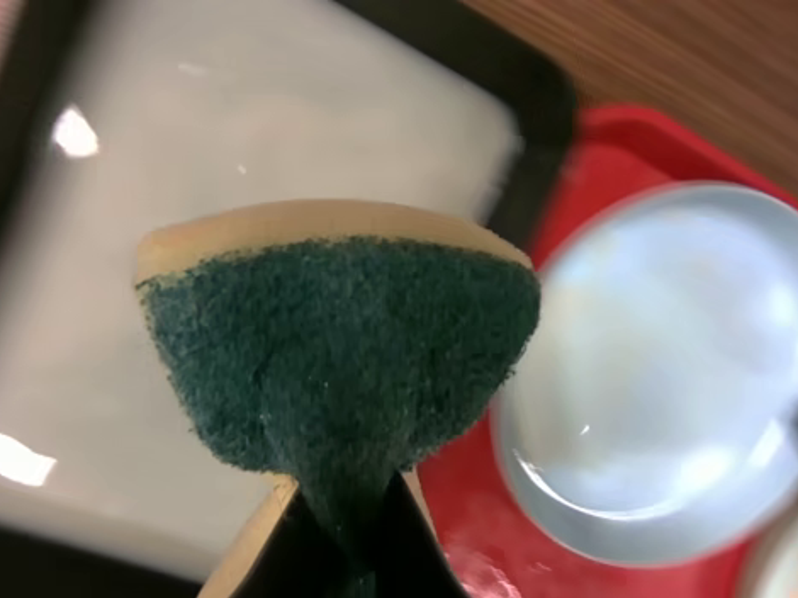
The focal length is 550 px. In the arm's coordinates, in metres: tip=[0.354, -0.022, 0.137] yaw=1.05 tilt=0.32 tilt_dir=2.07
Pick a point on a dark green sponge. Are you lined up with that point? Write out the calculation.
Dark green sponge: at (342, 342)
Going straight down, the gripper lands at: (350, 502)
Gap right in the picture: about -0.002 m
Gap up in the picture: about 0.030 m
Picture right, in the arm's axes = (cos(yaw), sin(yaw)) = (cos(1.05), sin(1.05)) = (0.498, 0.867)
Picture up, in the arm's axes = (-sin(yaw), cos(yaw)) = (-0.867, 0.498)
Move = gap right * picture right + gap up * picture up = -0.002 * (0.498, 0.867) + 0.030 * (-0.867, 0.498) = (-0.027, 0.013) m
Target = tip + move = (0.354, -0.022) + (-0.027, 0.013) = (0.327, -0.009) m
Length of the move = sqrt((-0.027)^2 + 0.013^2) = 0.030 m
Lined up (within 0.02 m)? 0.030 >= 0.02, so no
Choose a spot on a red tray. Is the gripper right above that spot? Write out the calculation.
Red tray: at (635, 153)
Going straight down, the gripper lands at: (350, 502)
Gap right in the picture: about 0.153 m
Gap up in the picture: about 0.074 m
Picture right, in the arm's axes = (cos(yaw), sin(yaw)) = (cos(1.05), sin(1.05)) = (0.498, 0.867)
Picture up, in the arm's axes = (-sin(yaw), cos(yaw)) = (-0.867, 0.498)
Move = gap right * picture right + gap up * picture up = 0.153 * (0.498, 0.867) + 0.074 * (-0.867, 0.498) = (0.012, 0.170) m
Target = tip + move = (0.354, -0.022) + (0.012, 0.170) = (0.366, 0.148) m
Length of the move = sqrt(0.012^2 + 0.170^2) = 0.170 m
Lined up (within 0.02 m)? 0.170 >= 0.02, so no
